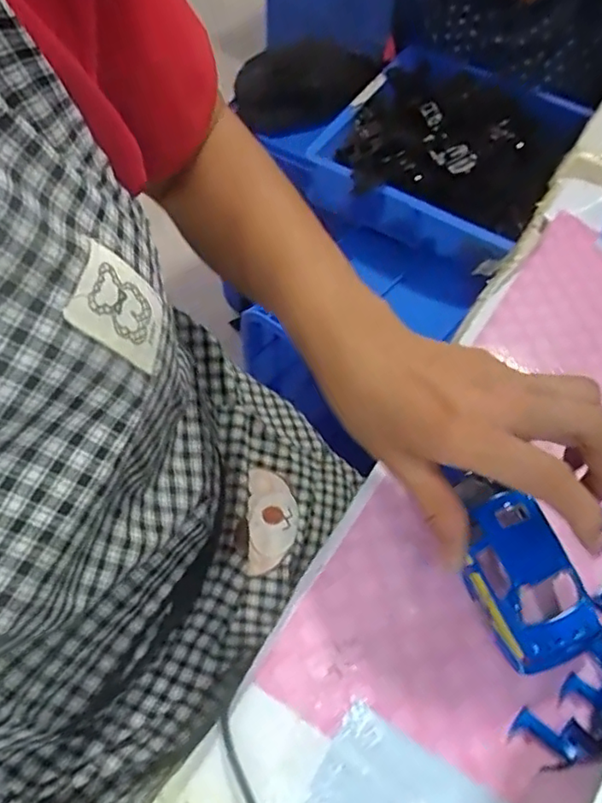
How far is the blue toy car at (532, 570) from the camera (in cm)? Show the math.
Edge pixels: (443, 467), (557, 666)
True span ≈ 12.2 cm
Span in pixels = sqrt((557 - 443)^2 + (666 - 467)^2) = 229 px
Focal length ≈ 600 px
Distance = focal length * true span / span in pixels = 600 * 12.2 / 229 = 32.0 cm
